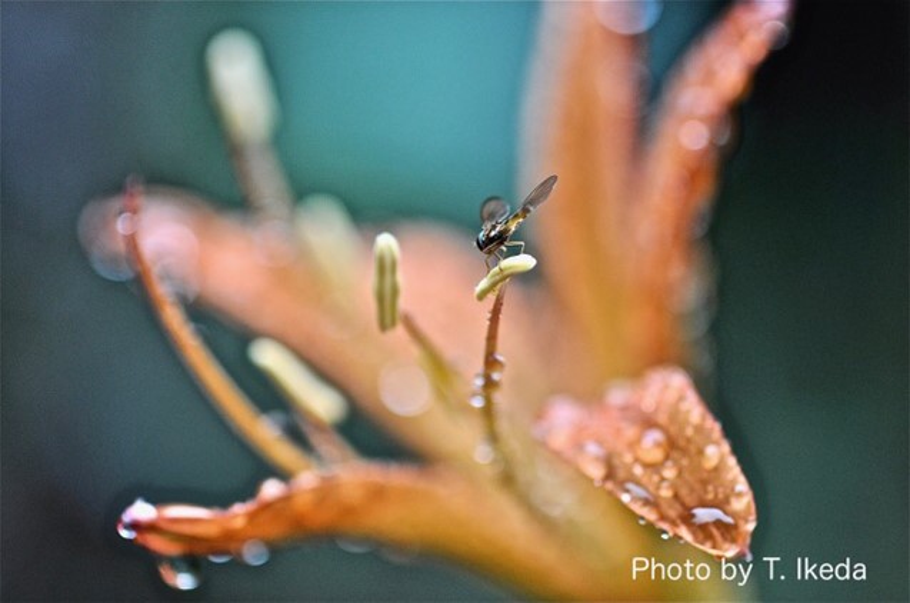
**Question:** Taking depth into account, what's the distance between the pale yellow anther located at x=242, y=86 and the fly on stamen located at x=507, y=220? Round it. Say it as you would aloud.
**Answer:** six centimetres

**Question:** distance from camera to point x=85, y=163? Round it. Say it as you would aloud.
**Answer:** twenty-four centimetres

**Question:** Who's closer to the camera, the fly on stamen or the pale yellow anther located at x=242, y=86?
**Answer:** the fly on stamen

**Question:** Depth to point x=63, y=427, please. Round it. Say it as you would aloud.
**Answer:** twenty-two centimetres

